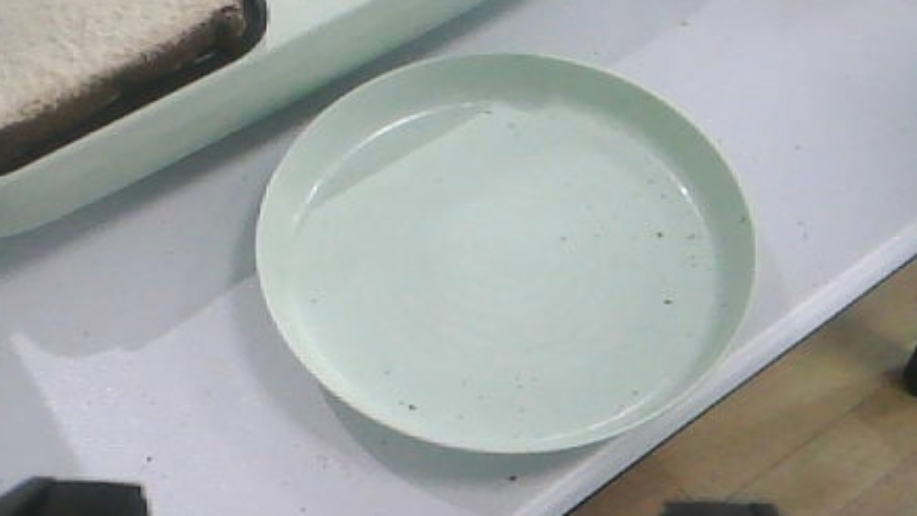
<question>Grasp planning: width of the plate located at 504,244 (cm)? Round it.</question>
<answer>18 centimeters</answer>
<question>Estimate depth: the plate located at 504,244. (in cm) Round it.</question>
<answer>40 centimeters</answer>
